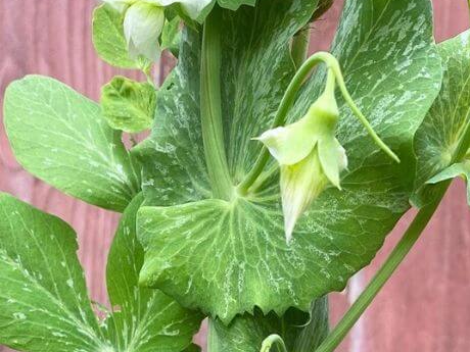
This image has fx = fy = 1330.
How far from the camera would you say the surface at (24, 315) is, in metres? approximately 0.515 m
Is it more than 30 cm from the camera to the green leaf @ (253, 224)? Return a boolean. true
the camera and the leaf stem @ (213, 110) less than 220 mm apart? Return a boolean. false
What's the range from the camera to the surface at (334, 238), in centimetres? approximately 46.7 cm
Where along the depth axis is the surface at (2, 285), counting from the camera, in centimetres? approximately 51.2 cm
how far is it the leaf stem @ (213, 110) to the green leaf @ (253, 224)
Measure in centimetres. approximately 4.4 cm
